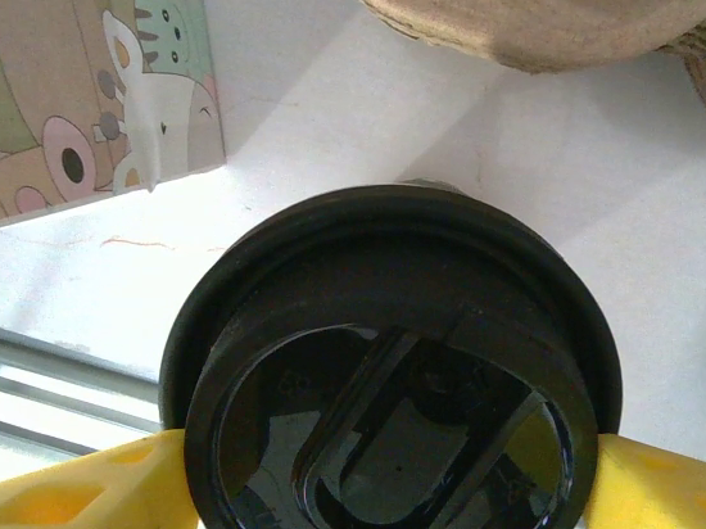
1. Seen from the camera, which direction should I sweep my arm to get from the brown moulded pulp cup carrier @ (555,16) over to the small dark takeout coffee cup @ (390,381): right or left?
Left
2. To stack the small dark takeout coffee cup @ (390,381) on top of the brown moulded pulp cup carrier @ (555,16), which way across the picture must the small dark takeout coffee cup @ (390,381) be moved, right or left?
Right
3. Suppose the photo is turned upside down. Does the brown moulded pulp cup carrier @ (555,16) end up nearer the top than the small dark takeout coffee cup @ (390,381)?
No
